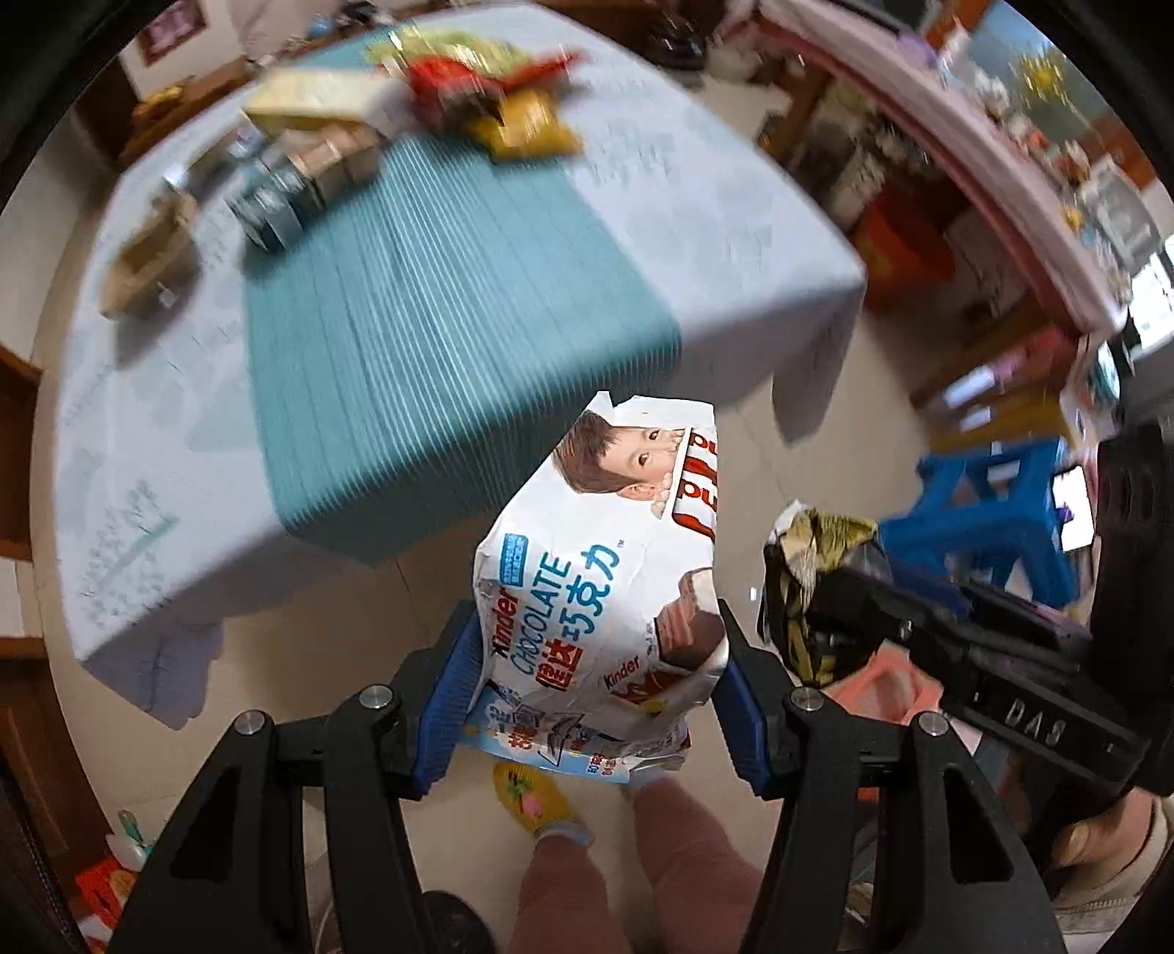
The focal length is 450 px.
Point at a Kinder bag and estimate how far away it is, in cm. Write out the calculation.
Position in the image: (610, 573)
Edge pixels: (472, 577), (715, 597)
Span in pixels = sqrt((715 - 472)^2 + (597 - 577)^2) = 244 px
Physical span: about 5.4 cm
Depth = focal length * physical span / span in pixels = 450 * 5.4 / 244 = 10.0 cm
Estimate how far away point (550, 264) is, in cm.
22.7
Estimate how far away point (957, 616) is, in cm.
9.3
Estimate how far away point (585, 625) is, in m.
0.093
